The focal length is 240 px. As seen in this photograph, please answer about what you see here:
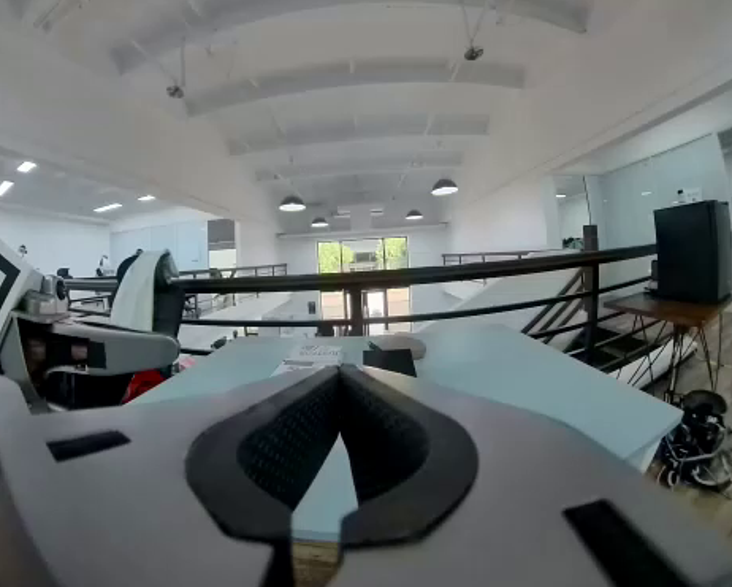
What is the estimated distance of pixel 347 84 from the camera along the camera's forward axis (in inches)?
105.63

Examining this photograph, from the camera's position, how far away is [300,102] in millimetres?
2996

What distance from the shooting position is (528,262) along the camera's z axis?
1.13m

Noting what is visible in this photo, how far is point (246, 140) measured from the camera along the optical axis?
3669mm

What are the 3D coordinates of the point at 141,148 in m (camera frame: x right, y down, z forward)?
(-3.141, -1.916, 2.106)

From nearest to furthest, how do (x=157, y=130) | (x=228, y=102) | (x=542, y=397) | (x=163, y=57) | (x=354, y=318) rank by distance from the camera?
(x=542, y=397), (x=354, y=318), (x=163, y=57), (x=157, y=130), (x=228, y=102)

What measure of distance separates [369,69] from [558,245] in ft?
13.65

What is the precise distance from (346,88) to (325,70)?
44.8cm

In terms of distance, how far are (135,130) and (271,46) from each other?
2.20m

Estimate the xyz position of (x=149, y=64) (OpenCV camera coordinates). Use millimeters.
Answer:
(-2509, -2576, 1317)

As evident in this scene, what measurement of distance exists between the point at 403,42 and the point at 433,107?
1.48 m

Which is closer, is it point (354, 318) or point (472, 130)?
point (354, 318)

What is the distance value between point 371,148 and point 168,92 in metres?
3.84

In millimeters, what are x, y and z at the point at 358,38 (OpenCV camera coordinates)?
(0, -3147, 1991)

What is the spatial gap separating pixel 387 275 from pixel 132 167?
3.79 m

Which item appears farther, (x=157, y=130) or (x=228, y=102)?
(x=228, y=102)

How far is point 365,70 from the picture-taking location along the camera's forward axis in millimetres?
2598

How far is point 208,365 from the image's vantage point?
0.70 metres

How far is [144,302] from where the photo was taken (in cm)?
81.6

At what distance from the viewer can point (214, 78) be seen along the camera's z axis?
209.9 centimetres

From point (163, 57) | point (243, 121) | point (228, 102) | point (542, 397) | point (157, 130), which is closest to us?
point (542, 397)

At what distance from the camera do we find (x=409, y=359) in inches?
22.95

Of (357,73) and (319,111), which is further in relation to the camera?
(319,111)
